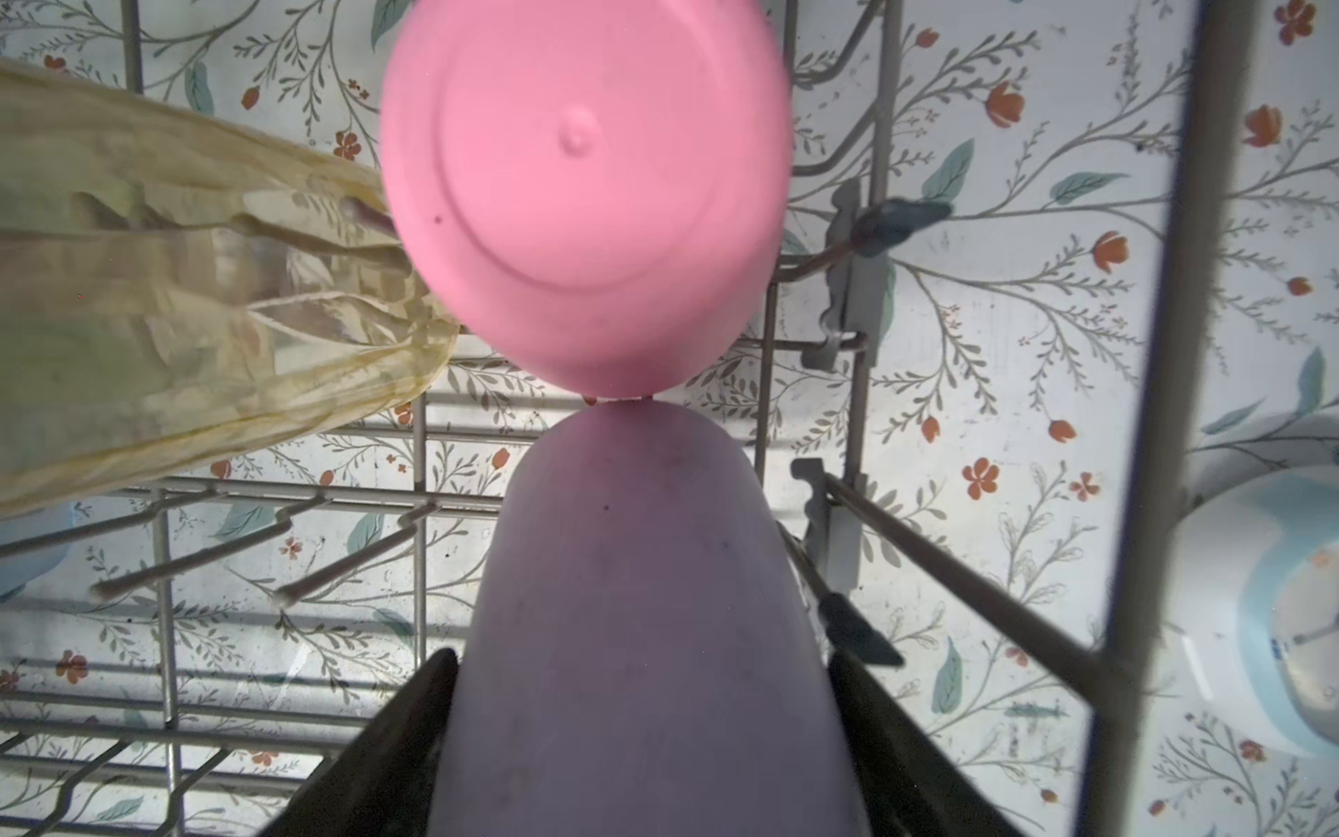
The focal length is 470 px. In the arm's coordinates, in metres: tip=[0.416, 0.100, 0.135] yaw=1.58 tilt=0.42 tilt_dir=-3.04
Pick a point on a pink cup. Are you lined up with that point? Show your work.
Pink cup: pixel (579, 189)
Spot straight below the gripper: (651, 510)
Gap right in the image ~ -0.007 m
Gap up in the image ~ 0.080 m
Image right, in the arm's axes = (cos(yaw), sin(yaw)) = (cos(1.58), sin(1.58)) = (-0.009, 1.000)
Image up, in the arm's axes = (-sin(yaw), cos(yaw)) = (-1.000, -0.009)
Move = gap right * image right + gap up * image up = -0.007 * (-0.009, 1.000) + 0.080 * (-1.000, -0.009) = (-0.080, -0.008) m
New position = tip + move = (0.416, 0.100) + (-0.080, -0.008) = (0.336, 0.092) m
Length of the move = sqrt((-0.080)**2 + (-0.008)**2) = 0.080 m
Lined up (within 0.02 m)? 0.080 >= 0.02, so no
